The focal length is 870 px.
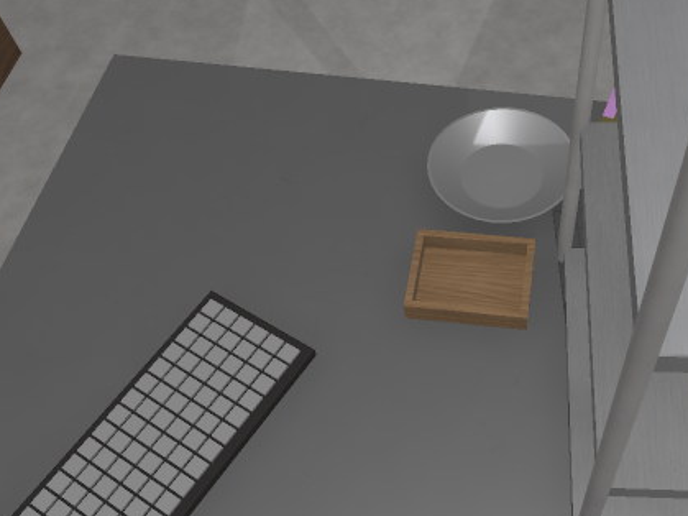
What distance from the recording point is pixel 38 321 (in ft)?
2.95

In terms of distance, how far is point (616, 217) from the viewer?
0.64m

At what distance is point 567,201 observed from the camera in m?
0.77

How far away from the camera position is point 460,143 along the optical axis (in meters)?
0.94

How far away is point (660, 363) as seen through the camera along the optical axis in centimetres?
38.8

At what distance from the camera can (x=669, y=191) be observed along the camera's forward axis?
17.07 inches

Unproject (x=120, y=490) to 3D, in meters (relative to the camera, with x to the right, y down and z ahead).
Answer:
(-0.194, 0.203, 0.764)

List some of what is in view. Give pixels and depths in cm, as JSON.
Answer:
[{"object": "plate", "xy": [499, 165], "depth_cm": 92.7}, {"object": "tray", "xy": [470, 278], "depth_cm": 85.3}]

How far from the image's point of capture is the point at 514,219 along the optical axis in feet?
2.82

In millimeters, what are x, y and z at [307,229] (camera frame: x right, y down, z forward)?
(-37, -30, 920)

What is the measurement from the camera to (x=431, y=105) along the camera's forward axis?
3.268ft
